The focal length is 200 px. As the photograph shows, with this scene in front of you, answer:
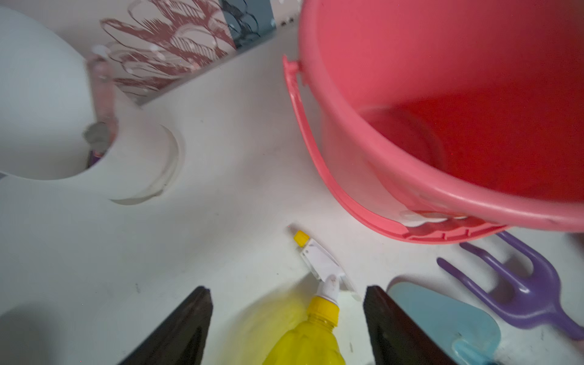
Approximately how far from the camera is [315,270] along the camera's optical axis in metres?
0.228

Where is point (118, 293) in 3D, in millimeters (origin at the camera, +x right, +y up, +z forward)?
(-208, -132, 250)

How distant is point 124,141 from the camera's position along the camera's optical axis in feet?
0.661

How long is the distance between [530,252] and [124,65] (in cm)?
57.9

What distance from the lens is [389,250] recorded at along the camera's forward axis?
0.240 metres

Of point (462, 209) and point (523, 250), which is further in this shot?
point (523, 250)

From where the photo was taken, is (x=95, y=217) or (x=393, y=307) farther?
(x=95, y=217)

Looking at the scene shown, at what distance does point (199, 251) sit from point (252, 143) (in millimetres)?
153

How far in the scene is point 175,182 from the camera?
11.48 inches

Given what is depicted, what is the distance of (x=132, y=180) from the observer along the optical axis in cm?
23.3

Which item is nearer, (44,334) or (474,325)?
(474,325)

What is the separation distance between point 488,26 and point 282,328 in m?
0.338

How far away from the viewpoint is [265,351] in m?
0.218

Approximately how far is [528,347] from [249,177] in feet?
1.119

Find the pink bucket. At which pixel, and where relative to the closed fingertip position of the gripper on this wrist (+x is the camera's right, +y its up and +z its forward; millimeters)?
(410, 176), offset (53, 51, -7)

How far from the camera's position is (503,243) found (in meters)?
0.232

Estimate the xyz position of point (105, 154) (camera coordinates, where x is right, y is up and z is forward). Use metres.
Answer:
(-0.173, 0.021, 0.193)

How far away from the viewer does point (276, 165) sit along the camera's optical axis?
0.941ft
